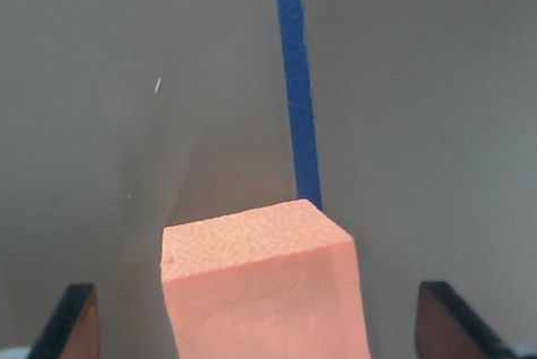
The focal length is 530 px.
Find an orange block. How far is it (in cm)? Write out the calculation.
Location: (262, 282)
Edges: (178, 347), (362, 311)
Span in the image = √((362 - 178)² + (347 - 311)²) = 187 px
Physical span ≈ 5.3 cm
Distance = focal length · physical span / span in the image = 530 · 5.3 / 187 = 15.0 cm
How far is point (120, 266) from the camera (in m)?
0.207
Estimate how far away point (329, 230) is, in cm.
16.0
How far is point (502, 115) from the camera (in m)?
0.224
